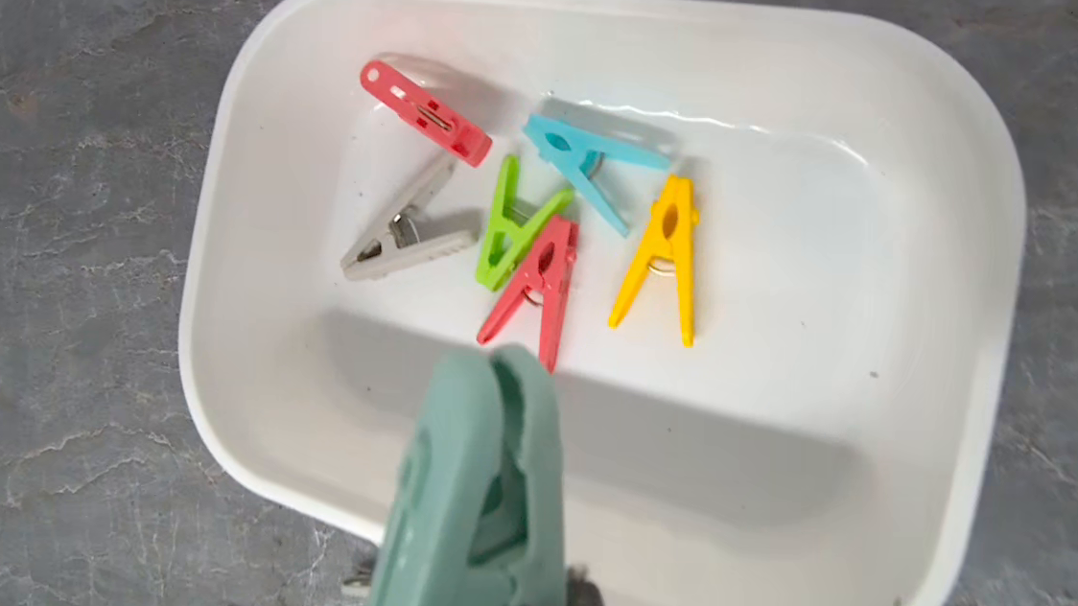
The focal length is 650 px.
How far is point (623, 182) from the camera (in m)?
0.244
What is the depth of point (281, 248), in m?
0.253
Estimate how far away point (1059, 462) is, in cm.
20.0
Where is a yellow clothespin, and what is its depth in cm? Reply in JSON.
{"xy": [674, 217], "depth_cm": 23.2}
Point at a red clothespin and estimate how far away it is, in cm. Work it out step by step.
Pixel: (419, 108)
Opposite edges: (362, 69), (484, 154)
Apparent size = sqrt((484 - 362)^2 + (154 - 69)^2) = 149 px
Physical size ≈ 5.9 cm
Depth = focal length * physical size / apparent size = 650 * 5.9 / 149 = 25.7 cm
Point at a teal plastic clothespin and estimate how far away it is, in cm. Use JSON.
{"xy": [572, 149], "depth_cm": 24.0}
